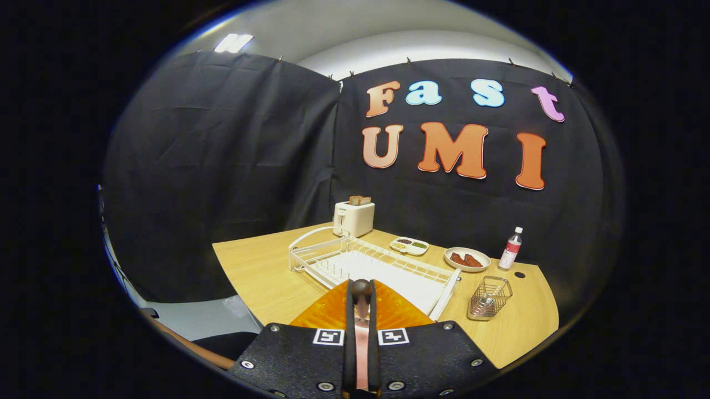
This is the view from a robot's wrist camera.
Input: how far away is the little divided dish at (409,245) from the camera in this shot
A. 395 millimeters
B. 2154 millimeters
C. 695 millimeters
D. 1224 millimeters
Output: C
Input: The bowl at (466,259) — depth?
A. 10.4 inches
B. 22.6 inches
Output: B
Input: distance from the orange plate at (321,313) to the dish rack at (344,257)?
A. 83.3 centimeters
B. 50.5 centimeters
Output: B
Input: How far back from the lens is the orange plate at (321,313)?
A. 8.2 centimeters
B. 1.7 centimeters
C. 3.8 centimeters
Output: A
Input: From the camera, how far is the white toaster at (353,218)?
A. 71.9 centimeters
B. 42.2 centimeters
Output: A
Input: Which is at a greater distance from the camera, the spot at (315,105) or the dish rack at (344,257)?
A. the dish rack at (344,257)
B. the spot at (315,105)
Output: B
